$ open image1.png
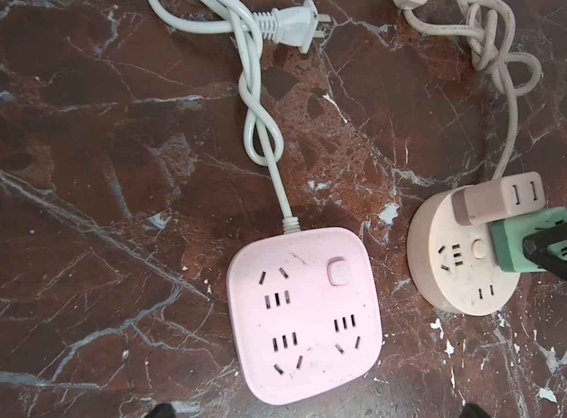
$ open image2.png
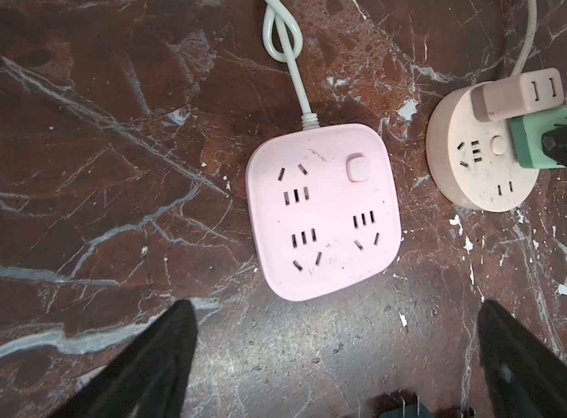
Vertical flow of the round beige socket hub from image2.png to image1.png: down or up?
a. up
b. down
b.

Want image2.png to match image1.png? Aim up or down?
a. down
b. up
b.

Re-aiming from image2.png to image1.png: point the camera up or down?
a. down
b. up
b.

